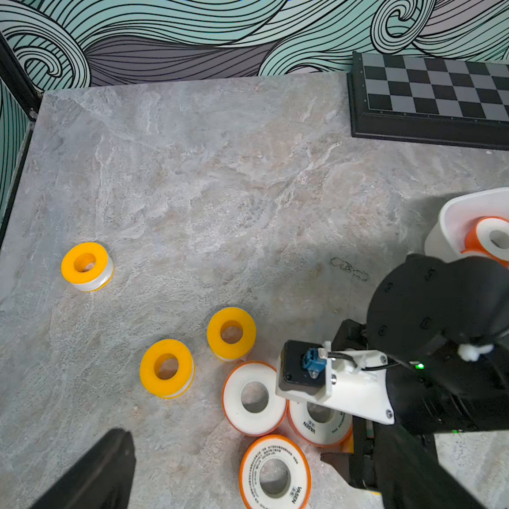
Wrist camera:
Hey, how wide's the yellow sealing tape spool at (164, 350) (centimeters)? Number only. 6.4
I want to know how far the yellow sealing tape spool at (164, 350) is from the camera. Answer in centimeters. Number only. 34.6
